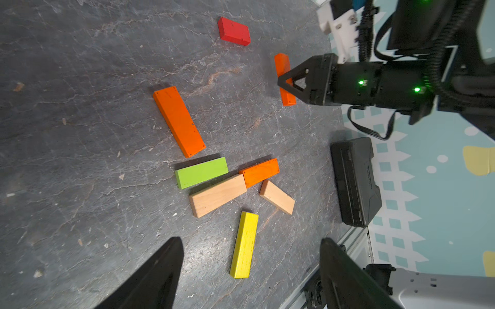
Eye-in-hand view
After a 80 mm push forward along its pointing axis, is the end effector still shy of the orange block at x=167, y=98? Write 1 for yes and 0 for no.

1

How far must the arm move sideways so the gripper is aligned with the green block at x=191, y=175? Tell me briefly.

78 mm left.

Along the gripper's pointing direction, how far is the fingertip plane from the red block at x=234, y=32? Tell me briefly.

305 mm ahead.

How far is the orange block at x=167, y=98 laterally from where the fingertips are? Tell me briefly.

I'd say 106 mm left.

wrist cam says up or down from the gripper's centerline for the orange block at x=167, y=98? Tell me briefly.

Move up in the image.

The red block at x=234, y=32 sits on which side of the fingers, left or right? Tell me briefly.

Left.

